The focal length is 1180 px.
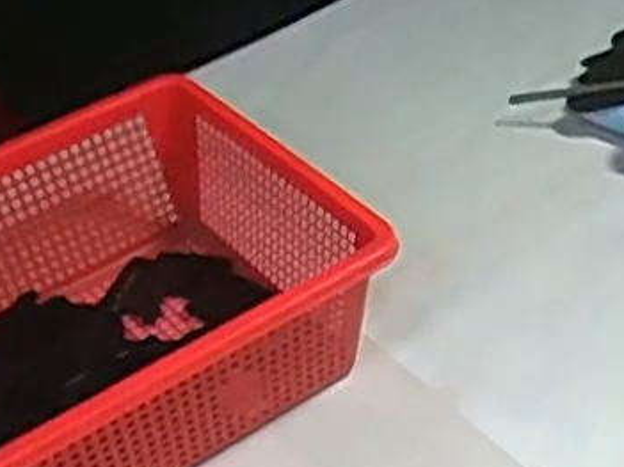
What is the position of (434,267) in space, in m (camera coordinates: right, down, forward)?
(0.077, 0.021, 0.740)

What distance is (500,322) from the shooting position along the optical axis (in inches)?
28.03

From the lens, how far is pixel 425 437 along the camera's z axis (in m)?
0.635

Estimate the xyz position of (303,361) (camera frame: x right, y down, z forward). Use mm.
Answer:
(-5, 72, 666)

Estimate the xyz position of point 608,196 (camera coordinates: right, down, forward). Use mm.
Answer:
(205, -26, 805)

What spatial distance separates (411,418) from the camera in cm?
65.0

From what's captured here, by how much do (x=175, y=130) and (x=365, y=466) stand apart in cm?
26.7

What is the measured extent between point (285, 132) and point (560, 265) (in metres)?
0.266

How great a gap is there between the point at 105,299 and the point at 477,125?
313mm

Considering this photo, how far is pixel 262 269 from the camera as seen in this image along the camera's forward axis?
2.490 ft

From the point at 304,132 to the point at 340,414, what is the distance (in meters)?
0.316

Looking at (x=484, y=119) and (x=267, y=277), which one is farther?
(x=484, y=119)

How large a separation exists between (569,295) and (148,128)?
287 millimetres

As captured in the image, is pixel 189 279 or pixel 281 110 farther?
pixel 281 110

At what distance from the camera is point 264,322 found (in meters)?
0.607

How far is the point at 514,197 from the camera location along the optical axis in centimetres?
81.2

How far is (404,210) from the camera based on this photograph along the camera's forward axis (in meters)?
0.832

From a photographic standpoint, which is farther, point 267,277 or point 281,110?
point 281,110

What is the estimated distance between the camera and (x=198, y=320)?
0.738 metres

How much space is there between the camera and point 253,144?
721 millimetres

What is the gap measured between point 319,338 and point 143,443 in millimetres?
117
